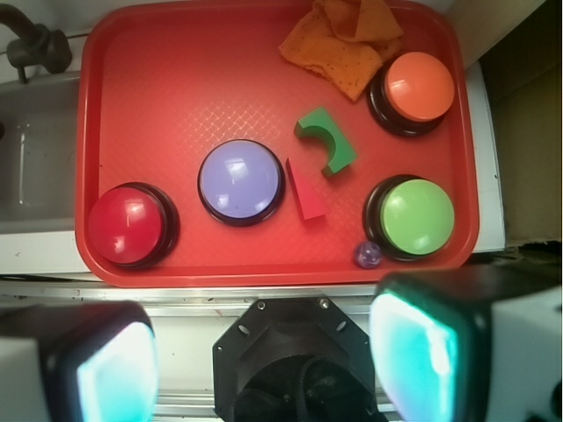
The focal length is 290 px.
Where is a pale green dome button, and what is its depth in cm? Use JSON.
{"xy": [418, 216], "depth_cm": 26.4}
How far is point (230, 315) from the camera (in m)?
0.291
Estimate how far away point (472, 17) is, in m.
0.273
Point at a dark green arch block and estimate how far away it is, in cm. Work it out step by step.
Position in the image: (327, 141)
Edges: (306, 115), (343, 168)
Apparent span = √((343 − 306)² + (168 − 115)²) = 65 px
True span ≈ 6.1 cm
Distance = focal length × true span / apparent span = 290 × 6.1 / 65 = 27.2 cm
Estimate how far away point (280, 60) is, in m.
0.307
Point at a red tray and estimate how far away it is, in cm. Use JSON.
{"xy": [177, 88], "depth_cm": 30.5}
